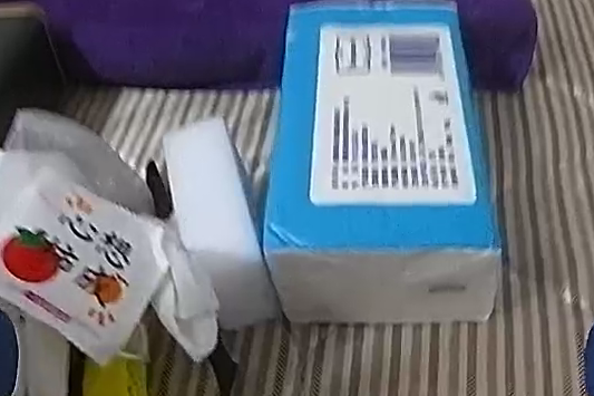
Between the blue tissue pack and the white sponge, the tinier object in reality is the white sponge.
Carrying the white sponge to the blue tissue pack means a horizontal move to the right in the frame.
In image terms, the vertical direction the white sponge must move to reach the blue tissue pack is up.
